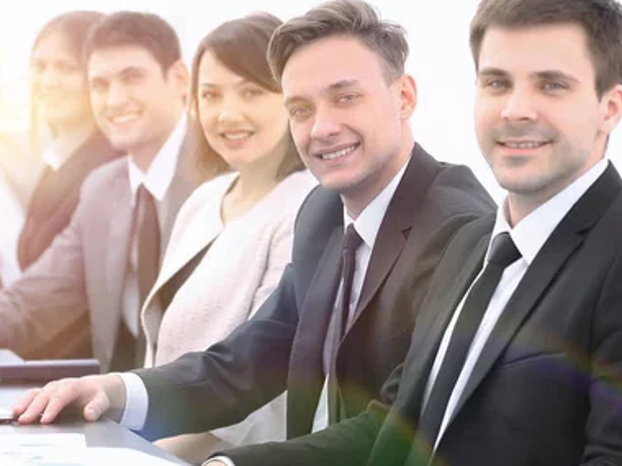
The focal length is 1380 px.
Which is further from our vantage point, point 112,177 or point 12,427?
point 112,177

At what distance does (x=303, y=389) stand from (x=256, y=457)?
505 millimetres

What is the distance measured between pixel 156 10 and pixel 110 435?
4226 millimetres

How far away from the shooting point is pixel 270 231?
3406mm

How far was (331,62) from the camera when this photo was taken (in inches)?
109

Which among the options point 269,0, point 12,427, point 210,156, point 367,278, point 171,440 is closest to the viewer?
point 12,427

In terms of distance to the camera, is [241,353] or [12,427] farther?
[241,353]

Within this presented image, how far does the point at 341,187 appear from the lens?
2.65 meters

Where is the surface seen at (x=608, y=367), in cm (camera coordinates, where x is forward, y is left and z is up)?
(173, -37, -17)

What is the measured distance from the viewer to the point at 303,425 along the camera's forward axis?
2.58m

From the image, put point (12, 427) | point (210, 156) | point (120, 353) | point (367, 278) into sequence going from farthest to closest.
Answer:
point (120, 353)
point (210, 156)
point (367, 278)
point (12, 427)

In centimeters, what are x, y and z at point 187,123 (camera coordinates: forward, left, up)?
(467, 42, 37)

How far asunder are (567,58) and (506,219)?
25 centimetres

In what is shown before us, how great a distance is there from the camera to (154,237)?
4.68 meters

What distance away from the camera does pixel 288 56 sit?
283 centimetres

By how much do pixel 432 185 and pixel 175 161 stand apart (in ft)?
7.34

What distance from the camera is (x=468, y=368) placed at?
77.4 inches

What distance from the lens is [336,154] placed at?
106 inches

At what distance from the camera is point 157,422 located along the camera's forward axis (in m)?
2.37

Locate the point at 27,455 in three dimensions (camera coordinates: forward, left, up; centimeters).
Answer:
(168, 35, -27)

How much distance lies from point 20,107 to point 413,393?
410 centimetres

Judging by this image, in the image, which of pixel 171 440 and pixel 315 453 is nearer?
pixel 315 453

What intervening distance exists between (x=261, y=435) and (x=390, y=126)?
853 millimetres
